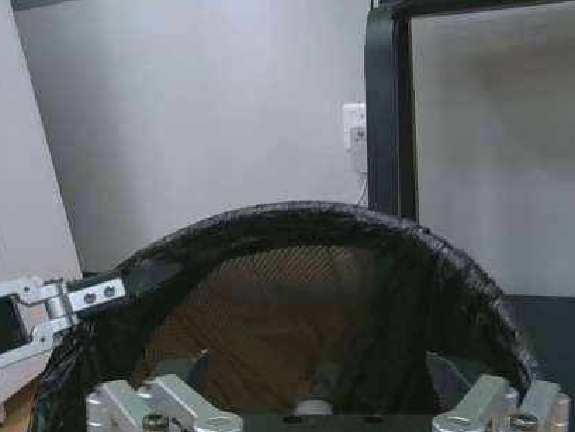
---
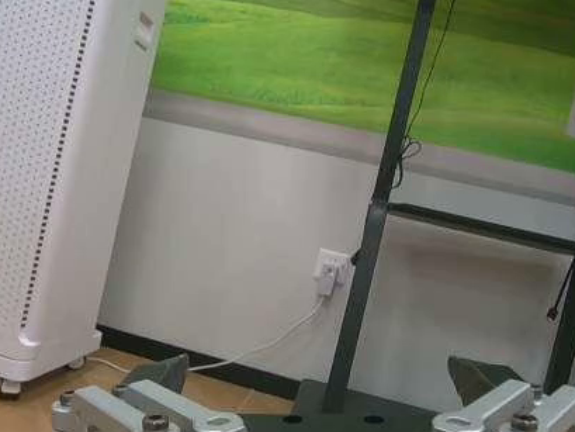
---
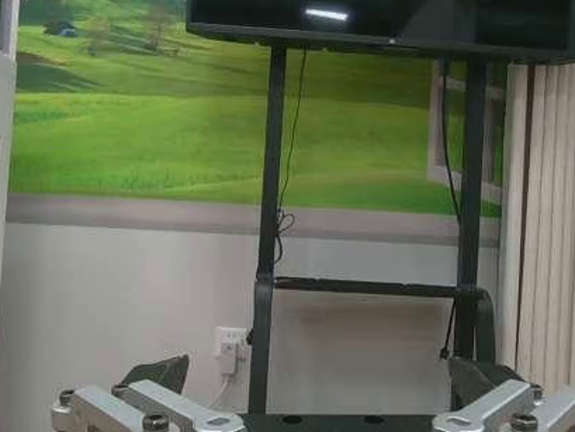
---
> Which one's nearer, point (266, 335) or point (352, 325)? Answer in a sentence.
Point (266, 335) is nearer the lens.
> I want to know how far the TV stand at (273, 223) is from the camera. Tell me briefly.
Close to 1392 mm.
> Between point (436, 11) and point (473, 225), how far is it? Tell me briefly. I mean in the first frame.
467 mm or so.
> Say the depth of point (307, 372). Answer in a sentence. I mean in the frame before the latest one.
The depth is 1533 mm.
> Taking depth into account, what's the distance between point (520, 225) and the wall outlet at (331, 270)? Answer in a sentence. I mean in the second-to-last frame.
That's roughly 515 mm.
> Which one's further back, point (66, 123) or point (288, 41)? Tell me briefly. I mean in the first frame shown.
Point (66, 123).
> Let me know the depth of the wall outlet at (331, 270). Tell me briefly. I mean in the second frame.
1496 mm, roughly.
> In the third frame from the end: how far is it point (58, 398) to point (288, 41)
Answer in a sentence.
My estimate is 867 mm.
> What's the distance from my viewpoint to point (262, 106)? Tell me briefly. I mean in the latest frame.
Somewhere near 1550 mm.
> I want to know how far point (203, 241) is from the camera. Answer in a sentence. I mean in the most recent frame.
That's 1528 mm.
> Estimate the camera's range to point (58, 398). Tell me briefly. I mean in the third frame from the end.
Approximately 268 mm.
